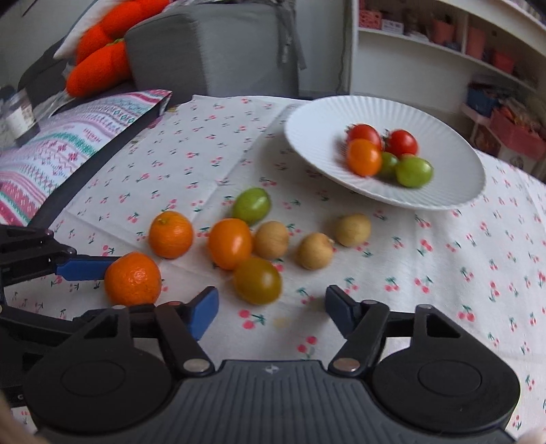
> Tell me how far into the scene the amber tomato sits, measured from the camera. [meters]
0.151 m
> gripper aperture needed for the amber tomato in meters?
0.032 m
